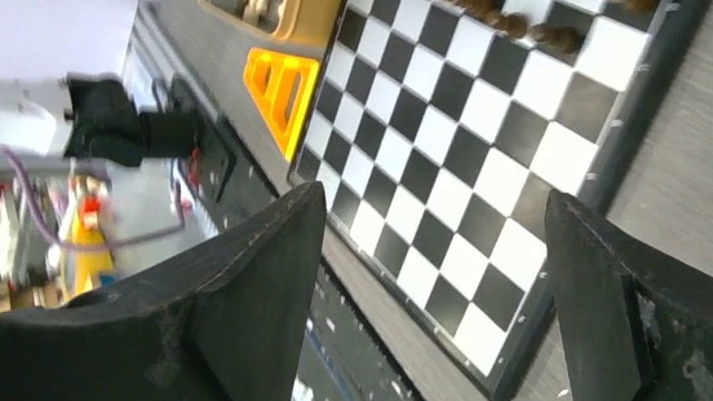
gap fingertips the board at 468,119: 0.22 m
